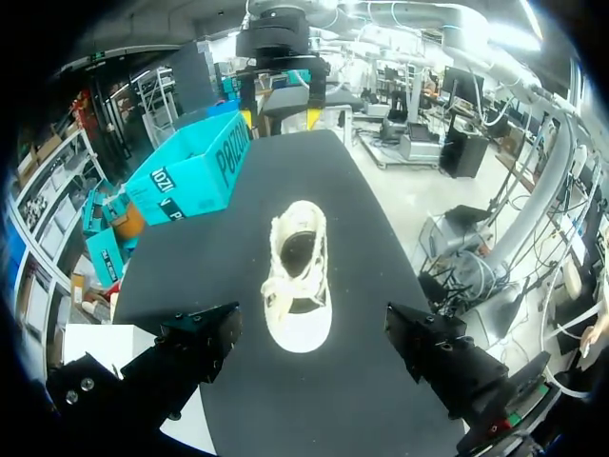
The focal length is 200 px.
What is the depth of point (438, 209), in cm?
147.0
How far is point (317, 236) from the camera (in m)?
0.265
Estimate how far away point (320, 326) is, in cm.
24.2
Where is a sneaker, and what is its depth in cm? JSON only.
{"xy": [295, 290], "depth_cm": 24.3}
